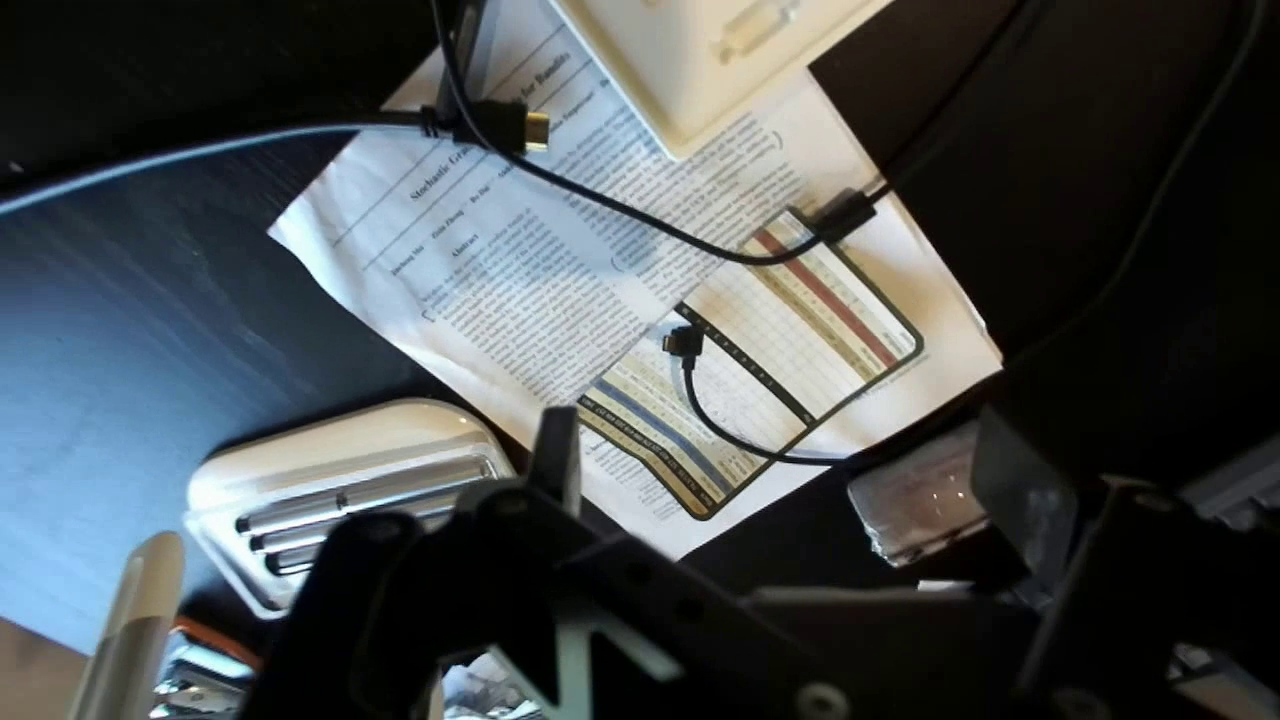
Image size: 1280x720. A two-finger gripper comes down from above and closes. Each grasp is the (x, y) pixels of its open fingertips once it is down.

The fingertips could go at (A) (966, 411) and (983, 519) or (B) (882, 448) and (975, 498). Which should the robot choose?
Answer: B

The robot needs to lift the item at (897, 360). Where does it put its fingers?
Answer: [[844, 526], [978, 426]]

